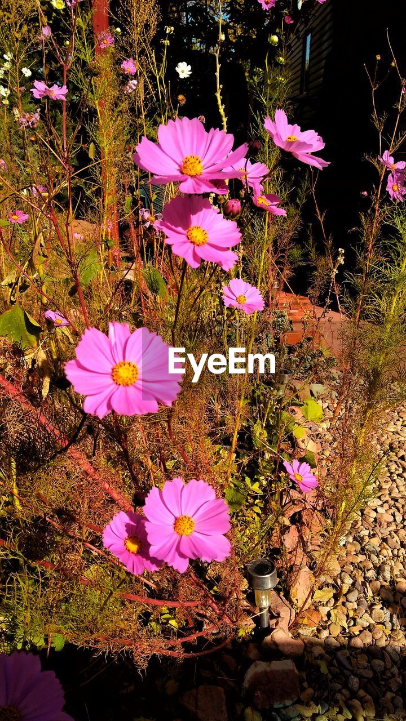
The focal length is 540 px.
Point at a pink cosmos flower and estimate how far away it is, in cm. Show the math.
Pixel: (123, 371)
Endpoints: (68, 361), (179, 381)
Size in the image = √((179 − 68)² + (381 − 361)²) = 113 px
Actual size ≈ 8.6 cm
Distance from the camera = focal length × actual size ÷ size in the image = 540 × 8.6 ÷ 113 = 41.1 cm
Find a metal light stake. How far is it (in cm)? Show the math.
Pixel: (262, 586)
Endpoints: (261, 558), (264, 628)
Size in the image = √((264 − 261)² + (628 − 558)²) = 70 px
Actual size ≈ 11.3 cm
Distance from the camera = focal length × actual size ÷ size in the image = 540 × 11.3 ÷ 70 = 87.2 cm
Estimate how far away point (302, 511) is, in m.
1.126
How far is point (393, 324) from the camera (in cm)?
93.2
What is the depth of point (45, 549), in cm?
69.6
